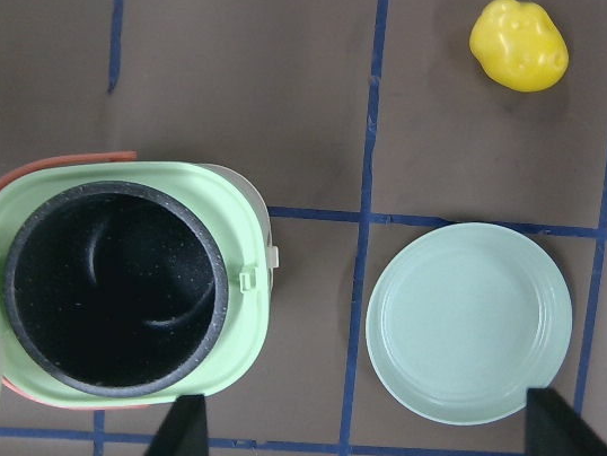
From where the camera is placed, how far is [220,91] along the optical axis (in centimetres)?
49.0

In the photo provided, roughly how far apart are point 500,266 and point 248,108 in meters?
0.287

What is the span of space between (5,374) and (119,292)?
0.117m

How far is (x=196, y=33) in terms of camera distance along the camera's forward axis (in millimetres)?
483

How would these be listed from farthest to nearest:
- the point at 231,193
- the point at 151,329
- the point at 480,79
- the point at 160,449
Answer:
the point at 480,79
the point at 151,329
the point at 231,193
the point at 160,449

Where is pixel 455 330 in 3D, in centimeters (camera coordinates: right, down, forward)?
(15.0, 10.1, 51.4)

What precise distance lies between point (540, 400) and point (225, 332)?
9.16 inches

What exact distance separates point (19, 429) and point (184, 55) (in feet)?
1.325

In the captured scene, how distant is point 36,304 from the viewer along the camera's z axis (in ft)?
1.171

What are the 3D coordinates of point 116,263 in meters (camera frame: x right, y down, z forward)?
(-0.158, 0.030, 0.452)

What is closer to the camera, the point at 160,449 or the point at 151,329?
the point at 160,449

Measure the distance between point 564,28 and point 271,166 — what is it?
30.9 centimetres

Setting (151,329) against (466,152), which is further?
(466,152)

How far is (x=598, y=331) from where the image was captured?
0.520 meters

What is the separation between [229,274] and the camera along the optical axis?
1.102ft

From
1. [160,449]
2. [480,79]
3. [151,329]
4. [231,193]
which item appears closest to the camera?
[160,449]

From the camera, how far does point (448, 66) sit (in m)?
0.485

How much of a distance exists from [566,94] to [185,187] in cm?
37.9

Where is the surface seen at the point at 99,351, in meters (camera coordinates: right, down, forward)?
(-0.147, 0.089, 0.388)

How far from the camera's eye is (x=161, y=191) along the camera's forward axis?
326mm

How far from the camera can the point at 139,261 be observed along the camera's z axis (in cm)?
45.4

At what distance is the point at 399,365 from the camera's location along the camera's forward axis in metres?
0.515

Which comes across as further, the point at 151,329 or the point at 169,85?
the point at 169,85
